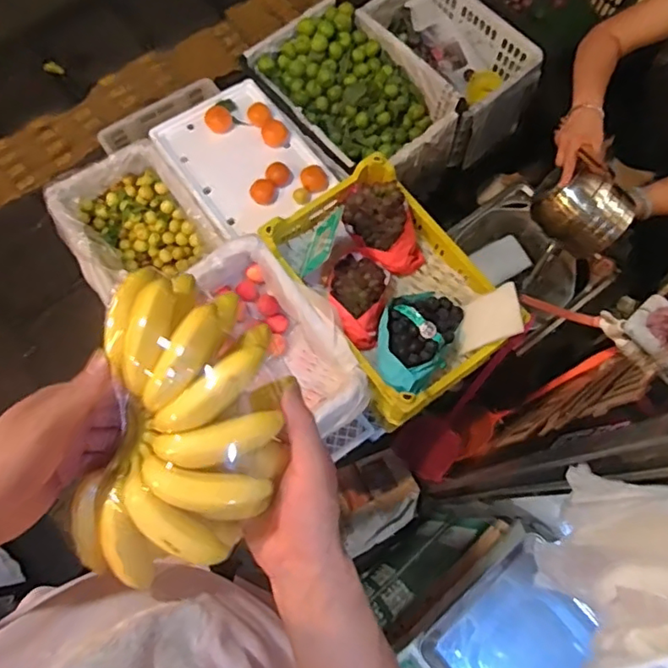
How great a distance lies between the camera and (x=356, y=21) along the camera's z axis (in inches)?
58.61

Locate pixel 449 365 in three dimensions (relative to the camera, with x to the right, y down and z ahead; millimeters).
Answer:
(218, 60, 1073)

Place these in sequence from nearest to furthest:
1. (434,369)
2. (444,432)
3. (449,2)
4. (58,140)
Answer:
1. (434,369)
2. (444,432)
3. (449,2)
4. (58,140)

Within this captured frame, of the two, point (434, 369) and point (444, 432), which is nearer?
point (434, 369)

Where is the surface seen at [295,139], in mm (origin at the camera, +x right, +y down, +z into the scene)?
(-94, -477, 1390)

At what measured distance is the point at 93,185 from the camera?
1.403m

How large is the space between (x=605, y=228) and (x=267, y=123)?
0.817 metres

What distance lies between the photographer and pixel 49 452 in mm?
356

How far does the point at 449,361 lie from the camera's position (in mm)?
1079

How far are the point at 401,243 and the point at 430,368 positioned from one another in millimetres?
258

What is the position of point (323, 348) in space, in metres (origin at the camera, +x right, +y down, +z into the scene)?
(-0.020, 0.028, 1.069)

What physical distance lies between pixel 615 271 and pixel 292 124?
34.21 inches

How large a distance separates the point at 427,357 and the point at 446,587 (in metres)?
0.381

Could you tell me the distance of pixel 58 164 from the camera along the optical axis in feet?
6.313

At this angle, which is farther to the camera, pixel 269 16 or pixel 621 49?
pixel 269 16

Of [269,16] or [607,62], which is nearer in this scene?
[607,62]

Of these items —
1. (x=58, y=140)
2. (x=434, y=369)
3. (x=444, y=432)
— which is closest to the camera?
(x=434, y=369)

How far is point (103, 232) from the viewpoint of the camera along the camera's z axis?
1.469 meters

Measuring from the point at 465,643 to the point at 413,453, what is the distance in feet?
2.301

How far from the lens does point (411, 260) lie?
113.7 cm

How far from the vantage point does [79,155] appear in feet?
6.375

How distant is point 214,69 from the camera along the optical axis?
210.4cm

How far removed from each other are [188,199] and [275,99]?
327 mm
